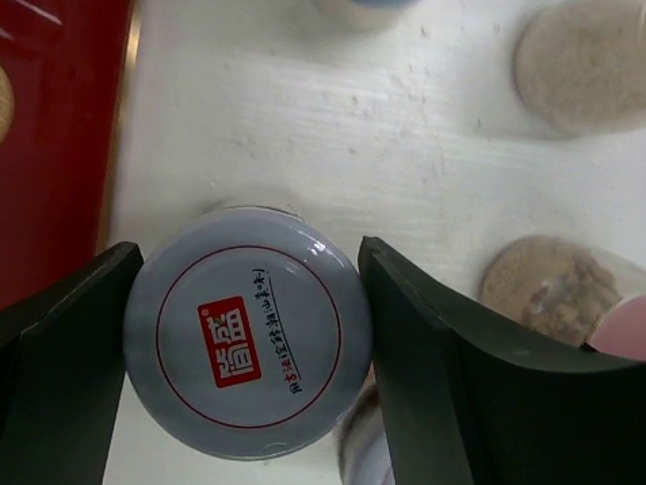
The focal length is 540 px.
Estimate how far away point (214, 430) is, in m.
0.123
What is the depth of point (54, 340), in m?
0.089
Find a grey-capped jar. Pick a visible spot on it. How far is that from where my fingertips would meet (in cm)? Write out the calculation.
Where the fingertips would meet: at (249, 252), depth: about 14.9 cm
Grey-capped jar: at (248, 331), depth: about 12.5 cm
Ahead = object depth - fingertip depth = 12.5 - 14.9 = -2.4 cm
Right of the fingertips: about 0.0 cm
Down from the fingertips: about 1.5 cm
Total distance = sqrt(ahead^2 + right^2 + down^2) = sqrt((-2.4)^2 + 0.0^2 + 1.5^2) = 2.8 cm
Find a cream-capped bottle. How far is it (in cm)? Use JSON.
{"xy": [597, 57], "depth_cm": 18.6}
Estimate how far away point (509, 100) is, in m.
0.243
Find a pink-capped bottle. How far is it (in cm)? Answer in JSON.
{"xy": [625, 321], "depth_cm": 16.7}
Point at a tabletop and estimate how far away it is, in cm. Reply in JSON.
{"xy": [239, 98], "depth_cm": 24.4}
